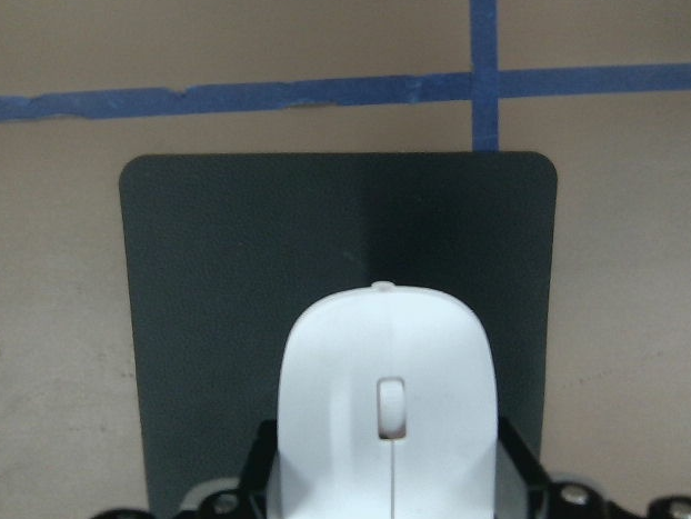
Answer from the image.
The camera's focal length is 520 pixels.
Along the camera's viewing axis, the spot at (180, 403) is 207 millimeters out.
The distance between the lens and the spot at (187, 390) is 206 millimeters.
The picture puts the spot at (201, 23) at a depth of 182 millimeters.
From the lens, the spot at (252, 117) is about 188 millimeters away.
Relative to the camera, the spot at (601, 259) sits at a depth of 204 millimeters.
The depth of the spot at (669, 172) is 199 millimeters.
